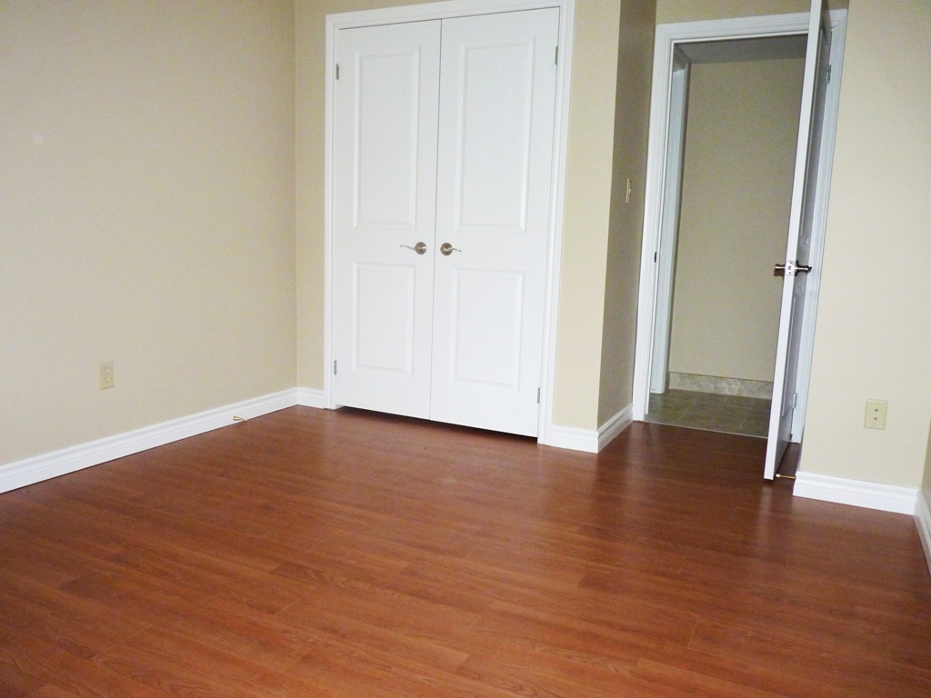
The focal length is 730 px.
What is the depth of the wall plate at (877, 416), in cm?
282.3
